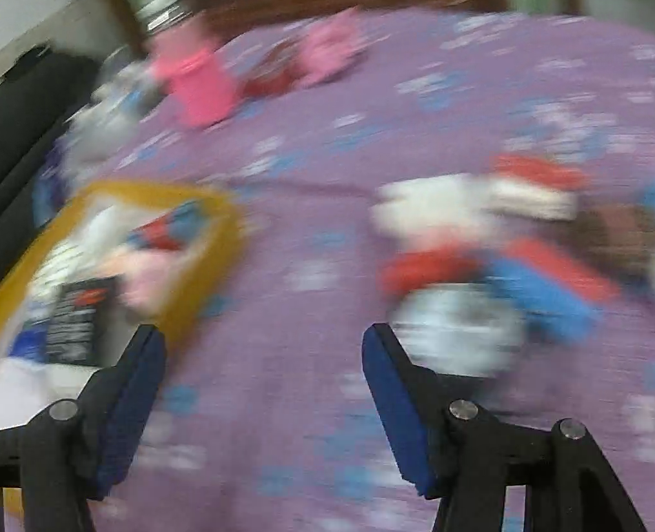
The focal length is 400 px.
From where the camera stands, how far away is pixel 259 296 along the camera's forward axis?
28.6 centimetres

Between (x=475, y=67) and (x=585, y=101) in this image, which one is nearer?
(x=585, y=101)

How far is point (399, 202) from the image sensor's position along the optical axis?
0.279m

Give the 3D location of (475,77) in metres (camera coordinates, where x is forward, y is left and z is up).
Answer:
(0.395, -0.177, 0.207)

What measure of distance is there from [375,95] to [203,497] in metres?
0.410

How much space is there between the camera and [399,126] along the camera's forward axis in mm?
370

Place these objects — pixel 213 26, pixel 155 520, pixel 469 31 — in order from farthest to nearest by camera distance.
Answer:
pixel 213 26 → pixel 469 31 → pixel 155 520

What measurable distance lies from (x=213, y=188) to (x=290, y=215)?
3.78 inches

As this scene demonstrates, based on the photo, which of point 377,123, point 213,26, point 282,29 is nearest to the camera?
point 377,123

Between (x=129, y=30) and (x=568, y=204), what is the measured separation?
1588 millimetres

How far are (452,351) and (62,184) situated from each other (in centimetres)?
105.8

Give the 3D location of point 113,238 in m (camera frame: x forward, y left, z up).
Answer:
(0.329, 0.196, 0.023)

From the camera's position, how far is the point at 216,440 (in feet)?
0.735

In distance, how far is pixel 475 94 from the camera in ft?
1.233

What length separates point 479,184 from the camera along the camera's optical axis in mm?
302

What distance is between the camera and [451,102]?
1.235 ft

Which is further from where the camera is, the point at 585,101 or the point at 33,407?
the point at 585,101

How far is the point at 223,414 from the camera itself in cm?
23.4

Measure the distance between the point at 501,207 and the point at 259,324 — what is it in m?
0.196

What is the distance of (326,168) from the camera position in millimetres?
356

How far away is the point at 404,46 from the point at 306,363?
43.7 centimetres

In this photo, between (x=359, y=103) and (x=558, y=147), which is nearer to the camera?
(x=558, y=147)

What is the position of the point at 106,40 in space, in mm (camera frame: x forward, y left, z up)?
(1280, 900, 945)
